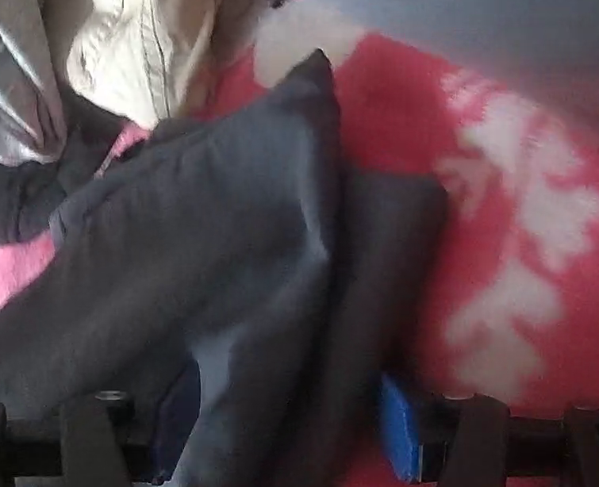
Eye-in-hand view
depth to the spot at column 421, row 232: 137 mm
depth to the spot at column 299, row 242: 149 mm
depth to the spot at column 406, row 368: 134 mm
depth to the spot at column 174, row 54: 271 mm
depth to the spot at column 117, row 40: 291 mm
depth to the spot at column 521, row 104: 135 mm
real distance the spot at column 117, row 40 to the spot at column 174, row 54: 44 mm
